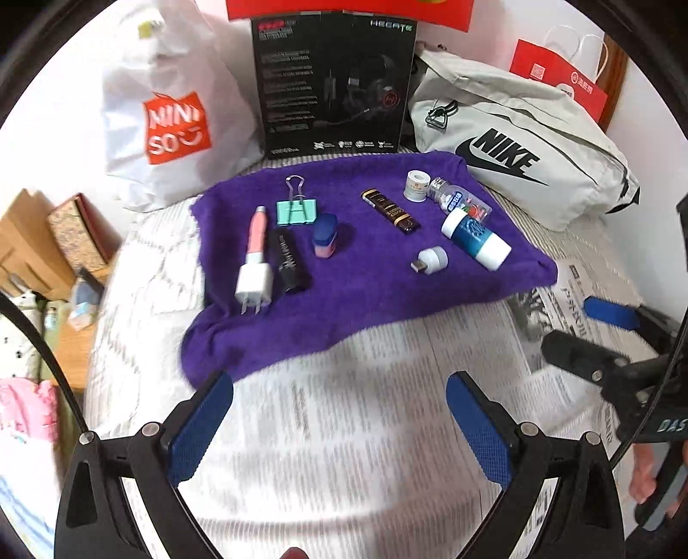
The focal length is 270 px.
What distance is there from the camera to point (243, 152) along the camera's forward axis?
0.321 m

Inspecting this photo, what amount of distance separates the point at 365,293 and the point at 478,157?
275 millimetres

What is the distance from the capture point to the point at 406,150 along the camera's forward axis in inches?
15.46

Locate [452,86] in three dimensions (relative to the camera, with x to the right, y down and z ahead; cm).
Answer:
(15.5, -29.2, 25.1)

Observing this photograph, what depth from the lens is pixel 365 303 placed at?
19.7 centimetres

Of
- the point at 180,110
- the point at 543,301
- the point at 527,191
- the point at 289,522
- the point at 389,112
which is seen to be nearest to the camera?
the point at 289,522

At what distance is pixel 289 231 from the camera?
0.869ft

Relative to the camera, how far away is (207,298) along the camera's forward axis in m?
0.200

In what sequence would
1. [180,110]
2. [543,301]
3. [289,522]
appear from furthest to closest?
1. [543,301]
2. [180,110]
3. [289,522]

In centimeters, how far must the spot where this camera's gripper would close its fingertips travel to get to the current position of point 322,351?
8.6

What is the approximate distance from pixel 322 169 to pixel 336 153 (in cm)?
9.9

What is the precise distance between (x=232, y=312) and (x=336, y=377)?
10.0cm

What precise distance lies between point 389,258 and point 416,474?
7.77 inches

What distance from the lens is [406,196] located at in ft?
1.011

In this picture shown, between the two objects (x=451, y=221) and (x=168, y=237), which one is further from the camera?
(x=168, y=237)

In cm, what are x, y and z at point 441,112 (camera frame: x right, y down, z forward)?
(15.3, -27.8, 30.1)

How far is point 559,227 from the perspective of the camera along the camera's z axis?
0.294 meters

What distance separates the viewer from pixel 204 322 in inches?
7.15

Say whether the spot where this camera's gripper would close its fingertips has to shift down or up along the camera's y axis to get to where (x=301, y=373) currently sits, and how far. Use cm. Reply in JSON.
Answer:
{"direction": "down", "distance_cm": 2.6}

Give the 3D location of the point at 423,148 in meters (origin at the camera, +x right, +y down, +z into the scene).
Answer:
(0.136, -0.243, 0.362)

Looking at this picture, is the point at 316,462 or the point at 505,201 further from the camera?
the point at 505,201

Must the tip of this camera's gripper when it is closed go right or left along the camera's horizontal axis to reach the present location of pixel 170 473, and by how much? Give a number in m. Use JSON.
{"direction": "left", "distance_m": 0.050}

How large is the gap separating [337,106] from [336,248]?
22.2 centimetres

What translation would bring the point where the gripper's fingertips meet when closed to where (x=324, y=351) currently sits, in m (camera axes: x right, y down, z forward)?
(-0.012, 0.009, 0.085)

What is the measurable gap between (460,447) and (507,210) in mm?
328

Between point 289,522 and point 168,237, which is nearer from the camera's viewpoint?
point 289,522

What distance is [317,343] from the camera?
0.208 metres
